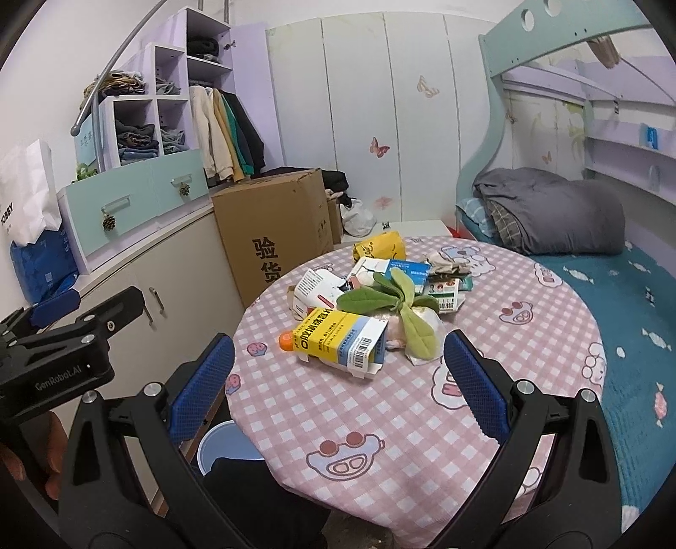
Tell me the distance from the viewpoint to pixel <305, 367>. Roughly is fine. Roughly 29 centimeters from the viewpoint.
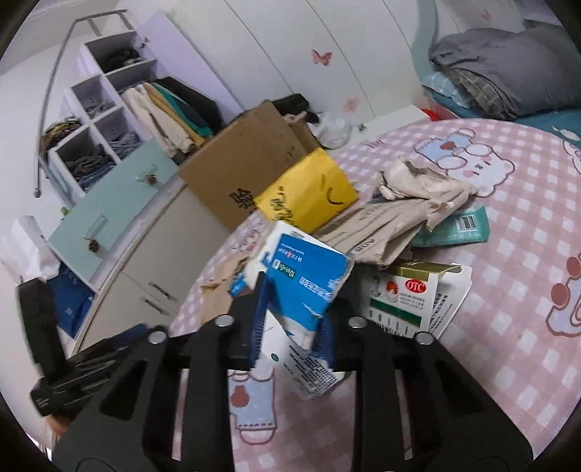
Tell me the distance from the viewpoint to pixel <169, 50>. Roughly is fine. Roughly 98 centimeters from the viewpoint.
